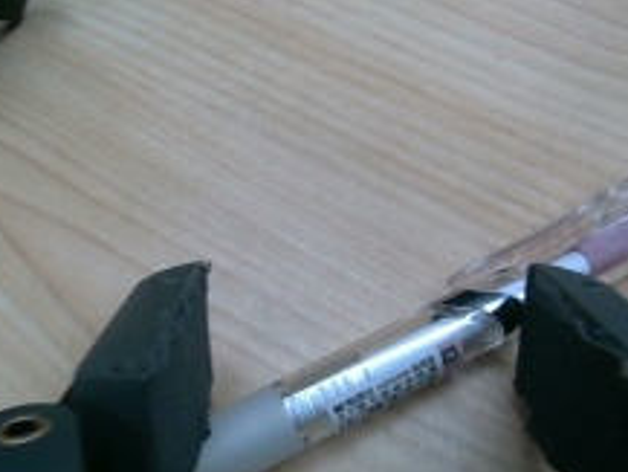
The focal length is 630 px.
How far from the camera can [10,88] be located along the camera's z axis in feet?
0.506

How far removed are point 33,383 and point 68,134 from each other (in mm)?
60

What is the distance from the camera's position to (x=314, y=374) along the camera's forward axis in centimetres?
8.9

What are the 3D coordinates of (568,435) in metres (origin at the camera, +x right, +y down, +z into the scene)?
(0.032, 0.025, 0.077)

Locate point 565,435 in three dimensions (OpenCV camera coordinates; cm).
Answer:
(3.2, 2.5, 7.8)

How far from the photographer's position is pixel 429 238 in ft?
0.409

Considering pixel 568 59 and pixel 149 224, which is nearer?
pixel 149 224

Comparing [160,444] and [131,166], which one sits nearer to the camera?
[160,444]

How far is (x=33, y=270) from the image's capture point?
124 millimetres

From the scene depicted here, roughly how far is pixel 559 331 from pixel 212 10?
12.8 centimetres

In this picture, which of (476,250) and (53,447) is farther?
(476,250)

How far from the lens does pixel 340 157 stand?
137mm

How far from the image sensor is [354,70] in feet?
0.500

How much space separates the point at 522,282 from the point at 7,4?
0.138m

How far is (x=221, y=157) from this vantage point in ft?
0.455

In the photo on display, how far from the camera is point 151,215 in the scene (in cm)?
13.1

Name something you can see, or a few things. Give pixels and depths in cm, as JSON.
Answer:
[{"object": "pen", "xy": [395, 369], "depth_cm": 9.1}]

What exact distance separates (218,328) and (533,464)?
59 millimetres
